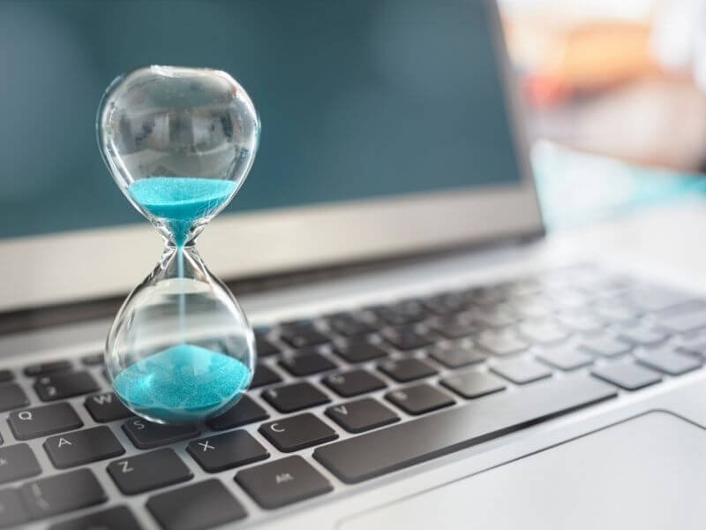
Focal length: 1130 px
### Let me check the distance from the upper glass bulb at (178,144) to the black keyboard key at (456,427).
3 inches.

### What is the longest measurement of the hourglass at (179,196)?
3 inches.

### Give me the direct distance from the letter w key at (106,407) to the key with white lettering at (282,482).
2 inches.

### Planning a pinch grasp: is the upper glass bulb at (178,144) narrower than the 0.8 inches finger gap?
No.

